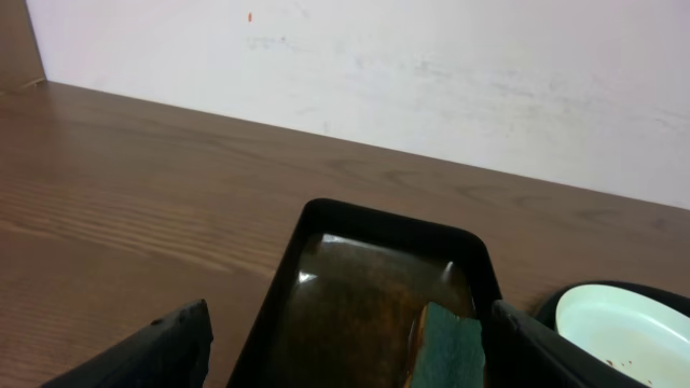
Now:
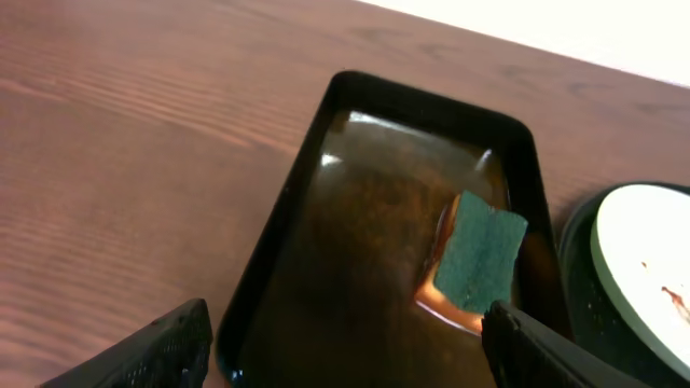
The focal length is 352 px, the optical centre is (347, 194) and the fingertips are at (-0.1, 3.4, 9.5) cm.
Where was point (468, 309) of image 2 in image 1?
out of view
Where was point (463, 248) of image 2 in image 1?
[434, 359]
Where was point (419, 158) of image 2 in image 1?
[389, 274]
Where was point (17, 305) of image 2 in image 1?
out of view
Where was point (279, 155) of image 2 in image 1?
[258, 279]
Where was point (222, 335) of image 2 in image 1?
out of view
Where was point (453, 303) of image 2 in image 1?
out of view
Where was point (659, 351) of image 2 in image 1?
out of view
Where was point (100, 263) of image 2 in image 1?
out of view
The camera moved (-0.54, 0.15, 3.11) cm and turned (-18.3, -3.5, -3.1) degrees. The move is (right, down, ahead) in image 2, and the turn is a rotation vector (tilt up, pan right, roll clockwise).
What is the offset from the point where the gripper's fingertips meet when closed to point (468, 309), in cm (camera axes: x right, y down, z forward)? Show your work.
In image 1: out of view, so can't triangulate
Estimated depth ≈ 21.2 cm
Right of the camera = (x - centre x) × depth / focal length = (468 - 347) × 21.2 / 352 = 7.3 cm
Down from the camera = (y - centre y) × depth / focal length = (309 - 194) × 21.2 / 352 = 6.9 cm
From the fingertips = (right, down, depth) - fingertips = (7.3, 6.9, 21.2) - (-0.1, 3.4, 9.5) = (7.4, 3.5, 11.7) cm
Between the fingers? no
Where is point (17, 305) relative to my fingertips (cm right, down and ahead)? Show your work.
In image 1: out of view, so can't triangulate
Estimated depth ≈ 19.3 cm
Right of the camera ≈ -18.4 cm
Down from the camera ≈ 6.2 cm
From the fingertips = (right, down, depth) - fingertips = (-18.4, 6.2, 19.3) - (-0.1, 3.4, 9.5) = (-18.3, 2.8, 9.8) cm
Between the fingers? no
